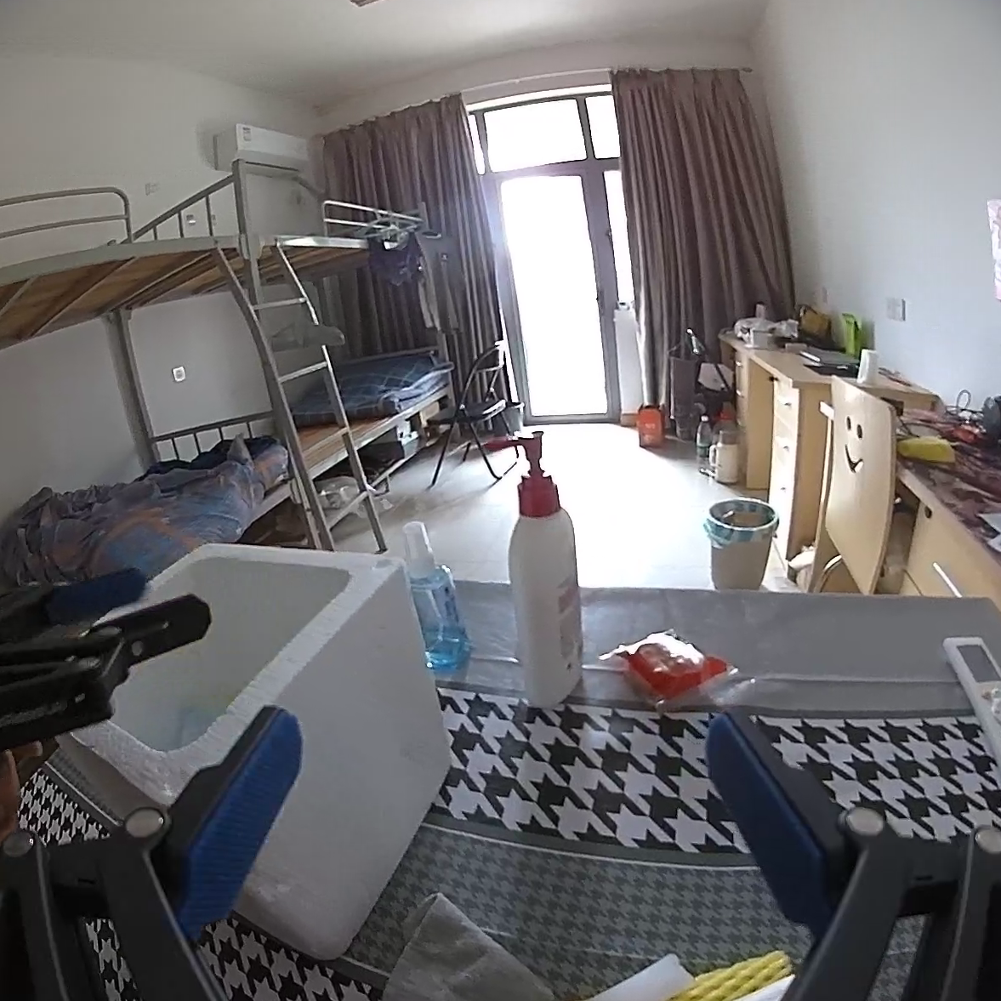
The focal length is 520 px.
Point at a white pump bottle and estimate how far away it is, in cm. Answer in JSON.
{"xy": [545, 600], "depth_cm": 33.9}
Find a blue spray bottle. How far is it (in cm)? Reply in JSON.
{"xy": [435, 613], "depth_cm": 41.3}
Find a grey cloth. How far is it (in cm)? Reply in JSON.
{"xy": [456, 979], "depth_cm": 19.4}
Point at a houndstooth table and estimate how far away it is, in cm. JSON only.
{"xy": [630, 787], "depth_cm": 30.7}
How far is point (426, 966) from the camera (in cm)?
20.1
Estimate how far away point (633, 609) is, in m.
0.476
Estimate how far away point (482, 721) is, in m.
0.379
